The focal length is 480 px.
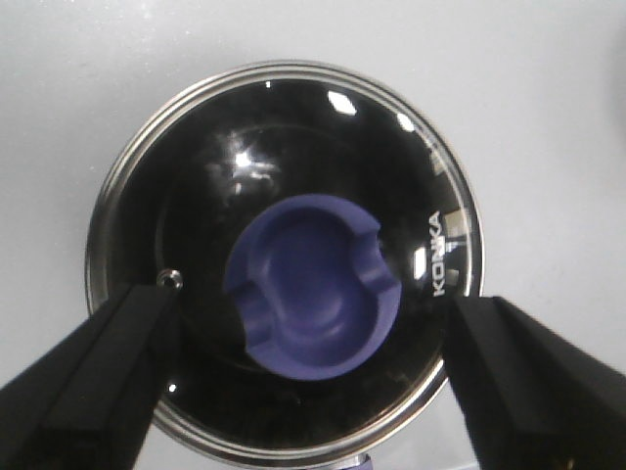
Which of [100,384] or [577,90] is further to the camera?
[577,90]

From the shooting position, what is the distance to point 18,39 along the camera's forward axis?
27.5 centimetres

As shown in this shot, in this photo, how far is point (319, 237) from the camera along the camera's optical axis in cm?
17.2

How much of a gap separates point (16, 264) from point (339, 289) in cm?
20.8

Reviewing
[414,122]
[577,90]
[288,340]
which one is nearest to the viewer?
[288,340]

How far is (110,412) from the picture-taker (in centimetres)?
7.1

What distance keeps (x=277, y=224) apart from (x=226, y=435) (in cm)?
11.1

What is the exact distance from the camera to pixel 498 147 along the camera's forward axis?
32.4 cm

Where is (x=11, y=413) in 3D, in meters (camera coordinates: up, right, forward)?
(-0.028, -0.043, 0.068)

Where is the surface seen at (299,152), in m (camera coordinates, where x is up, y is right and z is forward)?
(0.037, -0.009, 0.293)

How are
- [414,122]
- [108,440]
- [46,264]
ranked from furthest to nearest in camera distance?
[46,264] → [414,122] → [108,440]

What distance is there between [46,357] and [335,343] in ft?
0.35

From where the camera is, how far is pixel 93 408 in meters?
0.07

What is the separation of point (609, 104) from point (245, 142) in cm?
25.5

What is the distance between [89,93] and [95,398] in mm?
251

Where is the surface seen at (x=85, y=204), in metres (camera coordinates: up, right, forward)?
(0.005, -0.134, 0.283)

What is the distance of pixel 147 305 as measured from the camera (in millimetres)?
97

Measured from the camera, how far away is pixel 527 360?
0.281 feet

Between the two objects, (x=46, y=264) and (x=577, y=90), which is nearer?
(x=46, y=264)

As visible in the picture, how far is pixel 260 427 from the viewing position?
22.0cm

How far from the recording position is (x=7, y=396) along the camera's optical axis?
7.2cm

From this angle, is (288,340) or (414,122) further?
(414,122)

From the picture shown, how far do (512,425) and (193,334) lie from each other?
0.23 metres
